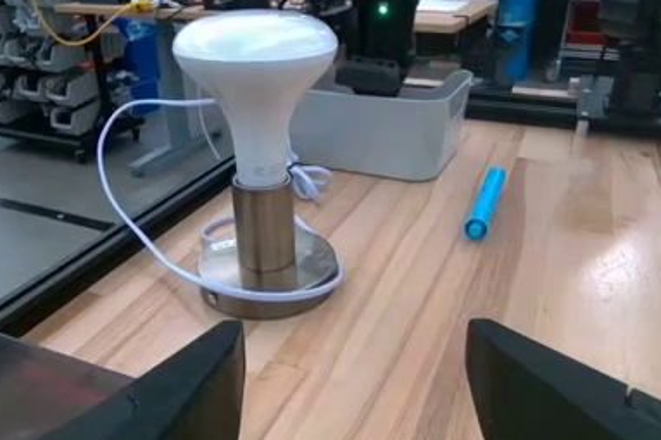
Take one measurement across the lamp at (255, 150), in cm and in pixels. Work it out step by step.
Real size: about 18.6 cm
Edges: (255, 11), (257, 318)
Apparent size = sqrt((257 - 255)^2 + (318 - 11)^2) = 307 px
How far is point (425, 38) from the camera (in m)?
2.352
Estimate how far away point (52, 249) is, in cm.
223.1
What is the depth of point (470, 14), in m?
2.067
